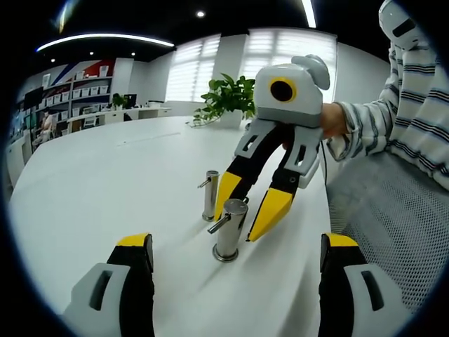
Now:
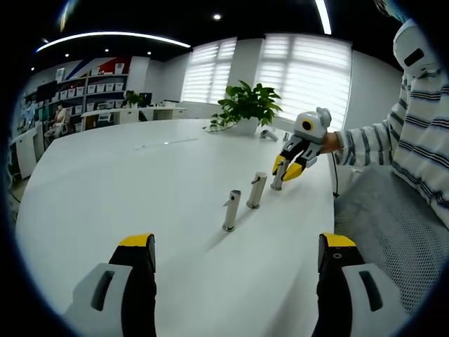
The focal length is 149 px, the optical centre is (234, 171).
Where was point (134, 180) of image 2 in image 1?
[111, 174]
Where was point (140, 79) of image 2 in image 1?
[125, 81]
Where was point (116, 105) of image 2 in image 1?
[101, 109]
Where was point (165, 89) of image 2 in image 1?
[150, 90]
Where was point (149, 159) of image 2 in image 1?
[129, 153]
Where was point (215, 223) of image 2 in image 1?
[195, 212]
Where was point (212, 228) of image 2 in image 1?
[193, 217]
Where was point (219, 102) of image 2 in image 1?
[202, 96]
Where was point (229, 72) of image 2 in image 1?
[213, 69]
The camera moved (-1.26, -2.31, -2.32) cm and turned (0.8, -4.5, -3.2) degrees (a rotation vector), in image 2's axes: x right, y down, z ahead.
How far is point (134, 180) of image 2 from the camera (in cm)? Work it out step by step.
Match in image 1: (111, 174)
Lens distortion: too large to triangulate
Depth: about 25.7 cm
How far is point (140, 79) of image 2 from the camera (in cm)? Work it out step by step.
Match in image 1: (125, 81)
Lens distortion: too large to triangulate
Depth: about 352.7 cm
